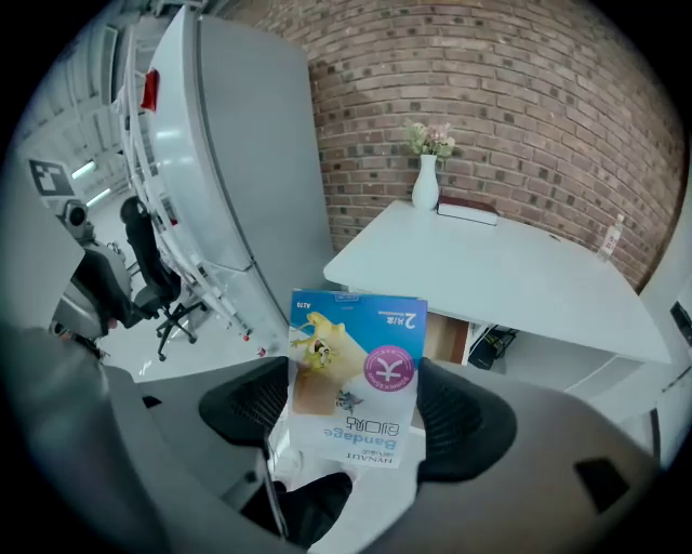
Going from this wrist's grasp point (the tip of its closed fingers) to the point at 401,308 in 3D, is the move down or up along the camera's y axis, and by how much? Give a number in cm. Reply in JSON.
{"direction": "up", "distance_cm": 3.6}

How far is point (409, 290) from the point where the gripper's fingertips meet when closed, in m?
0.249

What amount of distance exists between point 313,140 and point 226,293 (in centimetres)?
96.7

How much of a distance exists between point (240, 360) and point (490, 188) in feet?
5.887

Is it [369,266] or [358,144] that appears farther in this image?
[358,144]

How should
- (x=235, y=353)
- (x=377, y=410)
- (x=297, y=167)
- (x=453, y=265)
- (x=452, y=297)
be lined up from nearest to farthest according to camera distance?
(x=377, y=410) < (x=452, y=297) < (x=453, y=265) < (x=297, y=167) < (x=235, y=353)

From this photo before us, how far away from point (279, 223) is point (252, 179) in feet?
0.662

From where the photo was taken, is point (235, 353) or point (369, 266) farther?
point (235, 353)

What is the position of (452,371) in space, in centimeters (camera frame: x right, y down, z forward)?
(4.8, 4.4, 6.4)

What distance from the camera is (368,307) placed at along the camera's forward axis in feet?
0.300

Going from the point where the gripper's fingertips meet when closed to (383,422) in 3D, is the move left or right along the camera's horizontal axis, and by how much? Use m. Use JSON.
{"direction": "right", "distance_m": 0.027}

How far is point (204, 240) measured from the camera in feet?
1.771

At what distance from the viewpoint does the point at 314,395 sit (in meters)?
0.090

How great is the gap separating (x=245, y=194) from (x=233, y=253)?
0.665 feet

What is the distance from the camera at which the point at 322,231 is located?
93.1cm

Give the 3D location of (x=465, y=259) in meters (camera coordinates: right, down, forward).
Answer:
(0.303, -0.049, 0.382)

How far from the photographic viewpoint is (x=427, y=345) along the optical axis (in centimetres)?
46.0

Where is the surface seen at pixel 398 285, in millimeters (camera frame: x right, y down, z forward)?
(99, 15, 333)

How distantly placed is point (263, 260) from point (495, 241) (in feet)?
2.723

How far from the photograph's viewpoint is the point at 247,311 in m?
0.832

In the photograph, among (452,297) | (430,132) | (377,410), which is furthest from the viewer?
(430,132)

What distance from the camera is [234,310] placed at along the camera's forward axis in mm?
1008

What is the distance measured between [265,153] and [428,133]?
595 mm

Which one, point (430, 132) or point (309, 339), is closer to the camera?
point (309, 339)

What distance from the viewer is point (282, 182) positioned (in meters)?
0.580

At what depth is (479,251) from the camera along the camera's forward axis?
1.320 ft

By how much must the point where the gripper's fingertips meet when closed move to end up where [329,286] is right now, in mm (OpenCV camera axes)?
(-142, 7, 1032)
